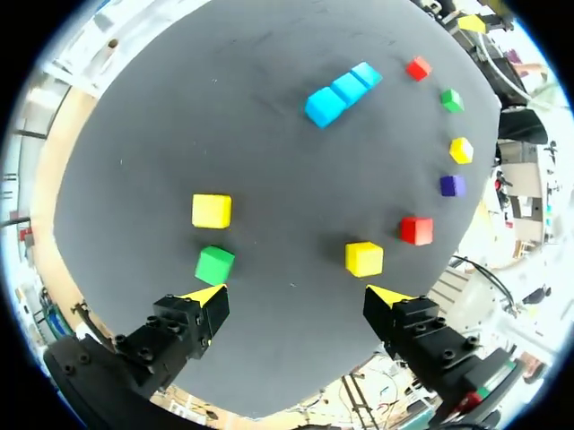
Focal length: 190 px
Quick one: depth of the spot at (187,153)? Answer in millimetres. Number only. 182
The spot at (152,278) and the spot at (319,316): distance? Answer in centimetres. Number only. 22.6
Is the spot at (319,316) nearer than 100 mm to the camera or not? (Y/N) N
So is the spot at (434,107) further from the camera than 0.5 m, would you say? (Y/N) N
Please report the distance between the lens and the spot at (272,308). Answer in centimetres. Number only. 20.9
